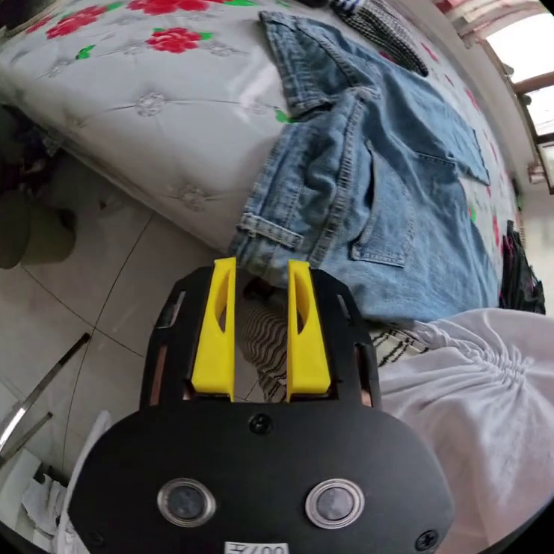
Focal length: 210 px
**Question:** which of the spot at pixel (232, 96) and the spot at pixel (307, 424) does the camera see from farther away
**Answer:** Measured from the camera, the farther of the spot at pixel (232, 96) and the spot at pixel (307, 424) is the spot at pixel (232, 96).

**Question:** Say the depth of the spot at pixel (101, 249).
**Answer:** Measured from the camera, the spot at pixel (101, 249) is 32.3 inches away.

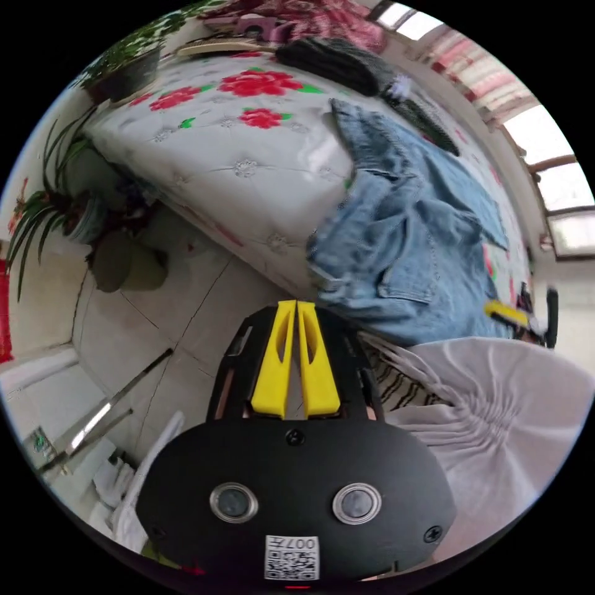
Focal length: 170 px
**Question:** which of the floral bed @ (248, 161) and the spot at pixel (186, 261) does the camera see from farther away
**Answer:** Measured from the camera, the farther of the floral bed @ (248, 161) and the spot at pixel (186, 261) is the spot at pixel (186, 261).

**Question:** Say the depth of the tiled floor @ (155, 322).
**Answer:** Measured from the camera, the tiled floor @ (155, 322) is 36.1 inches away.

